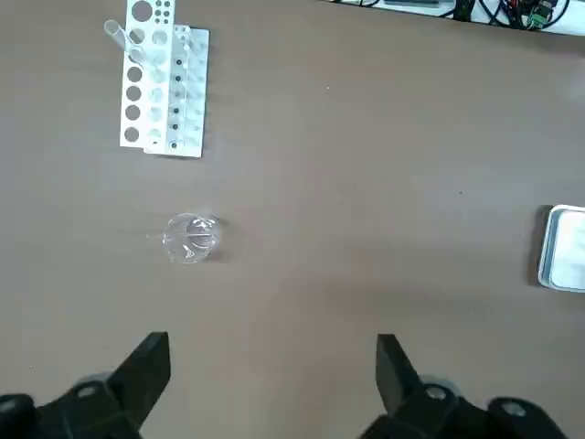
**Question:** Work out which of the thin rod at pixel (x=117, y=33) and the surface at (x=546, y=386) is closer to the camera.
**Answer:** The thin rod at pixel (x=117, y=33), by the look of it.

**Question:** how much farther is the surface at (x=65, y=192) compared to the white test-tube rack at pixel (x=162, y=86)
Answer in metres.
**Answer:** About 0.105 m further away.

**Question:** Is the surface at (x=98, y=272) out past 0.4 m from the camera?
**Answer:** yes

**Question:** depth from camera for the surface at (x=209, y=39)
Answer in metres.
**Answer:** The camera is 0.614 m from the surface at (x=209, y=39).

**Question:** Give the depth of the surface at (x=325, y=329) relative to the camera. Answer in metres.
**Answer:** I'd say 0.650 m.

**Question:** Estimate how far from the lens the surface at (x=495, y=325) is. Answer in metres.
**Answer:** The surface at (x=495, y=325) sits about 0.653 m away.

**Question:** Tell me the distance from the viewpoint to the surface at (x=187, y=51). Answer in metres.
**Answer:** It's 0.602 m away.

